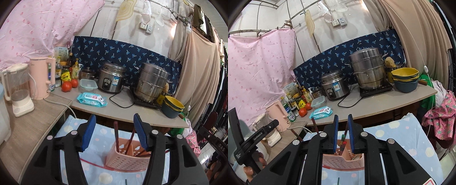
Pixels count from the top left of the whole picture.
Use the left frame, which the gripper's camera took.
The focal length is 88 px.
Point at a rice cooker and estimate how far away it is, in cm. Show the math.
Location: (112, 77)
Endpoints: (107, 92), (114, 64)
Size in pixels = sqrt((114 - 107)**2 + (92 - 64)**2) = 29 px
Actual size ~ 25.9 cm
Depth = focal length * actual size / size in pixels = 88 * 25.9 / 29 = 78.6 cm
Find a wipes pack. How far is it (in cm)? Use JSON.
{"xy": [91, 99], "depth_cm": 55.3}
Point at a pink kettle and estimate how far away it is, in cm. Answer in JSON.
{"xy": [41, 79], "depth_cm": 35.8}
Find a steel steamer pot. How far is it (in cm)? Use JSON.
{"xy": [151, 82], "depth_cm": 66.4}
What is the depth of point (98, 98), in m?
0.59
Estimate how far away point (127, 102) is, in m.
0.74
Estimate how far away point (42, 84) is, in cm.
37.4
